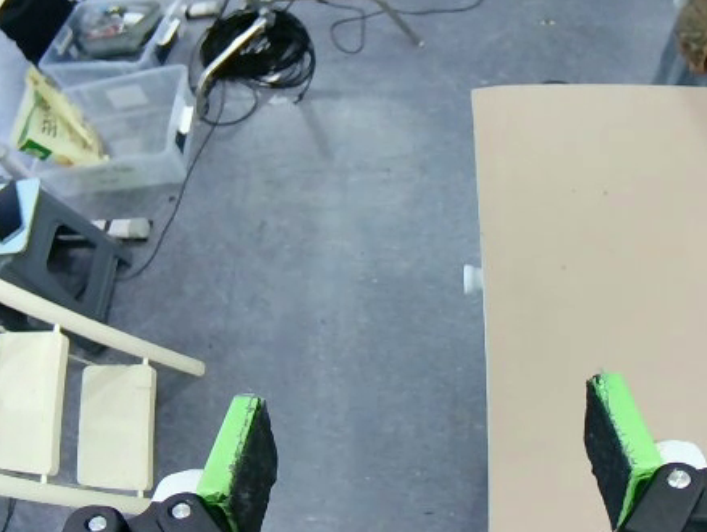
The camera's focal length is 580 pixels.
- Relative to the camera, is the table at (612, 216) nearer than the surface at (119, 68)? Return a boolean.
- True
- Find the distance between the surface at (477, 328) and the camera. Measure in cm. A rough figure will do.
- ~141 centimetres
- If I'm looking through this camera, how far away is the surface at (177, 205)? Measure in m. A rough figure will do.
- ~1.71 metres
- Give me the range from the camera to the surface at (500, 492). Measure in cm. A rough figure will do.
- ~45 centimetres
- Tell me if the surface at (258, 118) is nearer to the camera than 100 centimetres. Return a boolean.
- False
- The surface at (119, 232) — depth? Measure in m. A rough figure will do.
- ~1.66 metres
